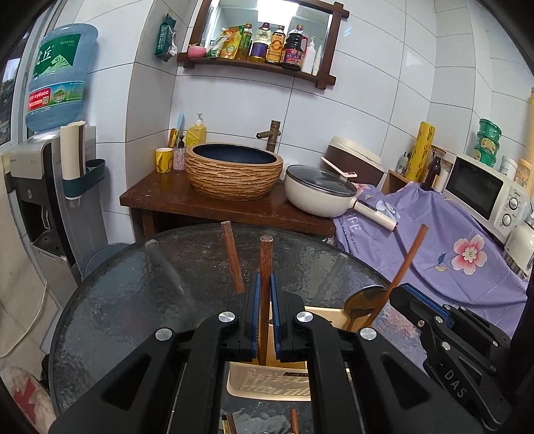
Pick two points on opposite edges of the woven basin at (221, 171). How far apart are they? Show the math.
Physical size ≈ 33.7 cm
Edge pixels: (185, 167), (279, 176)
Size in the image = √((279 - 185)² + (176 - 167)²) = 94 px
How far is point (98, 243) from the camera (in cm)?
68.5
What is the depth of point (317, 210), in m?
0.697
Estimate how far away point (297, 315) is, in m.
0.079
